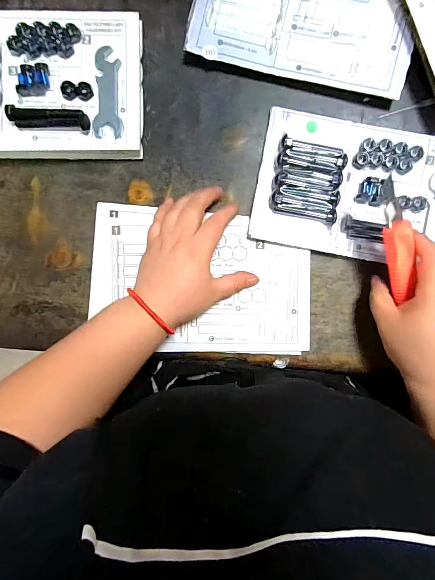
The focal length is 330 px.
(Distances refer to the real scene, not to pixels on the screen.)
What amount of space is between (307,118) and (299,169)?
0.061 meters

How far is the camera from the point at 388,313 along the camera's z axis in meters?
0.313

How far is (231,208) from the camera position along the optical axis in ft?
1.178

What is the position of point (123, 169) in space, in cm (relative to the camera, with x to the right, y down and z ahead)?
(-10.7, -14.0, 39.2)

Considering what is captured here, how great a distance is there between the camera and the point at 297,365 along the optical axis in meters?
0.387

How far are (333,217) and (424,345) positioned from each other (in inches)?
6.15

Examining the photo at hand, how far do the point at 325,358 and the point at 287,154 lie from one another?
235 millimetres

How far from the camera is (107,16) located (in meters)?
0.367

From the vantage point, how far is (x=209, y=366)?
393 mm

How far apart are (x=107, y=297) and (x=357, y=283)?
29.1cm

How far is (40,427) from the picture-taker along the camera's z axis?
29.4 centimetres

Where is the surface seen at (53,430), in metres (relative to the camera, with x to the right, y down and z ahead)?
(-0.138, 0.118, 0.298)

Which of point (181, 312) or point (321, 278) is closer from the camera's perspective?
point (181, 312)

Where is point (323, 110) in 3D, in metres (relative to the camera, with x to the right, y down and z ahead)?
(0.119, -0.202, 0.359)

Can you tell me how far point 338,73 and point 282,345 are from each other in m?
0.306

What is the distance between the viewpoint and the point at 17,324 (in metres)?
0.419

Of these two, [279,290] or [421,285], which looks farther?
[279,290]

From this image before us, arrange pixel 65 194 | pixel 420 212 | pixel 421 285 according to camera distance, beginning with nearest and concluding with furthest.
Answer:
pixel 421 285 < pixel 420 212 < pixel 65 194

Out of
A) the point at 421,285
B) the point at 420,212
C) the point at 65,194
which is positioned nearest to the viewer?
the point at 421,285

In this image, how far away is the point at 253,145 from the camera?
372 millimetres

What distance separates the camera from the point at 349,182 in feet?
1.178

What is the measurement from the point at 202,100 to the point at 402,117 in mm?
227

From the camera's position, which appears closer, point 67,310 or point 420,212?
point 420,212
